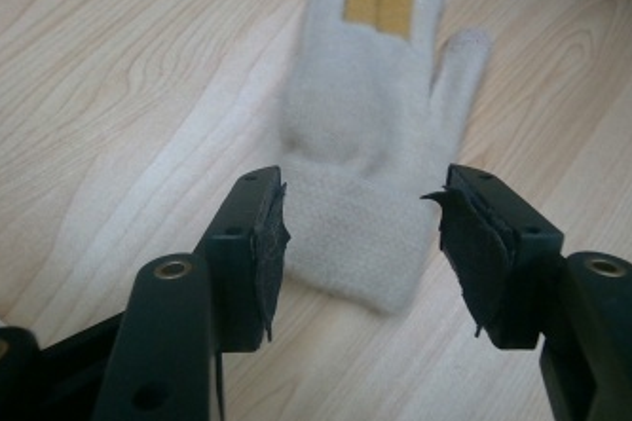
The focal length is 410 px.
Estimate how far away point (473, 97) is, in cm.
22.6
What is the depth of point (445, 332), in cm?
18.5
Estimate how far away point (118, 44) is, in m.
0.208
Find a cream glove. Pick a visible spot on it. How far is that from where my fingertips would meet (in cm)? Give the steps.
Where the fingertips would meet: at (354, 189), depth ≈ 10.8 cm
Cream glove: at (372, 116), depth ≈ 19.1 cm
Forward = object depth − fingertip depth = 19.1 − 10.8 = 8.3 cm
Right of the fingertips ≈ 1.2 cm
Down from the fingertips ≈ -3.7 cm
Straight-line distance = √(forward² + right² + down²) = √(8.3² + 1.2² + (-3.7)²) = 9.2 cm
